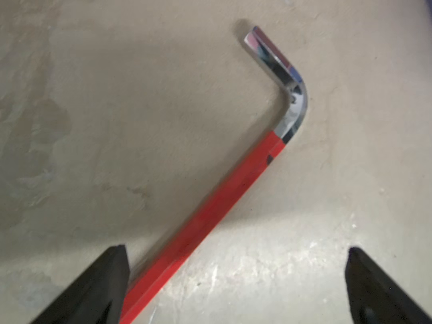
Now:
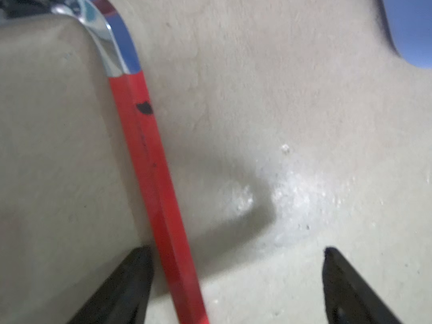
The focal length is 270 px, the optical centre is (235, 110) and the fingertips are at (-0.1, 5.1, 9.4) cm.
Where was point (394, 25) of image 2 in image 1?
out of view
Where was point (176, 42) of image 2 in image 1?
[315, 110]
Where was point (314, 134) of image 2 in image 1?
[402, 182]
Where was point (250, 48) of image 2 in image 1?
[361, 117]
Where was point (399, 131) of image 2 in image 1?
out of view
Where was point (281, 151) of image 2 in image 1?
[378, 192]
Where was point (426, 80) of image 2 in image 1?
out of view
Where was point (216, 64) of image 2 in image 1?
[338, 126]
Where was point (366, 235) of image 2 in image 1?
out of view
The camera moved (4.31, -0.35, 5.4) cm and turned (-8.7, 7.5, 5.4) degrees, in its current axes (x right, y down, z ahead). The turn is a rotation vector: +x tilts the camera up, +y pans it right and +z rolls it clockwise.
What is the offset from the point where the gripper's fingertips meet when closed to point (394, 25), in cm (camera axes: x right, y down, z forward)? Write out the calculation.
Match in image 1: out of view, so can't triangulate
Depth by eye ≈ 11.2 cm
Right of the camera ≈ 6.7 cm
Down from the camera ≈ -3.3 cm
From the fingertips = (right, down, depth) − fingertips = (6.7, -3.3, 11.2) − (-0.1, 5.1, 9.4) = (6.8, -8.4, 1.8) cm
Between the fingers? no
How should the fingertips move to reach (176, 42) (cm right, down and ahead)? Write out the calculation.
Match in image 1: (315, 110)
Lens distortion: small
With the camera's turn undone = (315, 110) rotated by (8.7, -7.5, -5.4) degrees = (276, 63)
Parallax in x = 276 − 176 = 100 px
Pixels from centre = 276 − 235 = 41 px
Depth = (focal length × move right − pixels from centre × move ahead) ÷ parallax = (270 × 4.31 − 41 × 5.4) ÷ 100 = (1163.7 − 221.4) ÷ 100 = 942.3 ÷ 100 = 9.4 cm
Right of the camera ≈ -2.0 cm
Down from the camera ≈ -2.2 cm
From the fingertips = (right, down, depth) − fingertips = (-2.0, -2.2, 9.4) − (-0.1, 5.1, 9.4) = (-1.9, -7.3, 0.0) cm
Between the fingers? no
